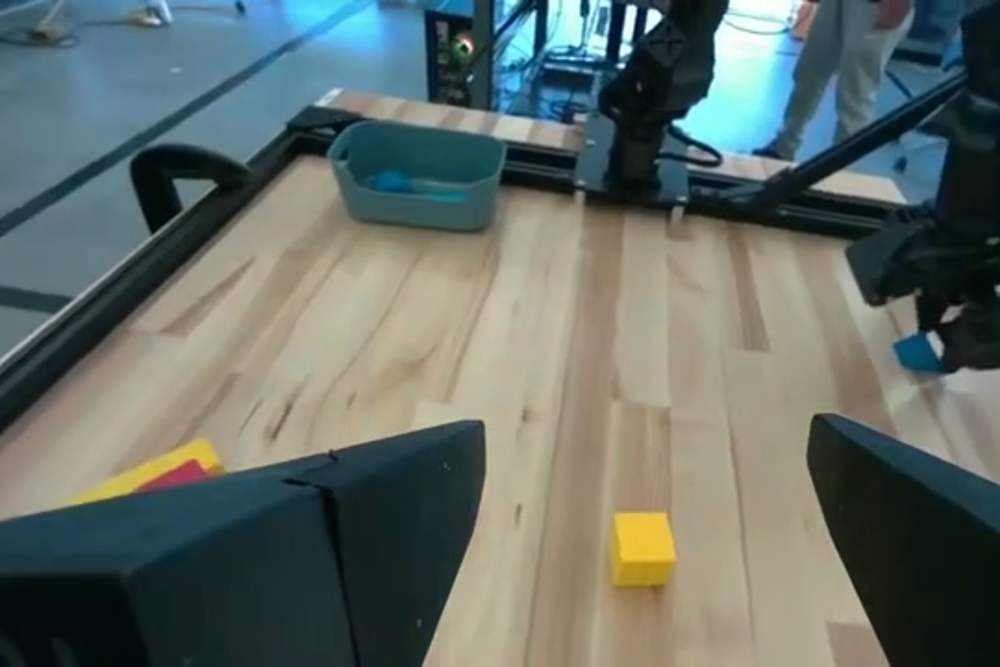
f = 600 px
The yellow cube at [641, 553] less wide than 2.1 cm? nope
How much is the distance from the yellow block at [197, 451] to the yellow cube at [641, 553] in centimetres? 25.9 cm
